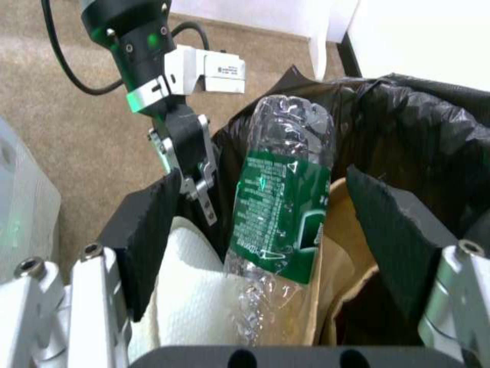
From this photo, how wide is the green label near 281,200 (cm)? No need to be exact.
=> 6cm
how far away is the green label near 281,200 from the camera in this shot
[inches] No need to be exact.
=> 6in
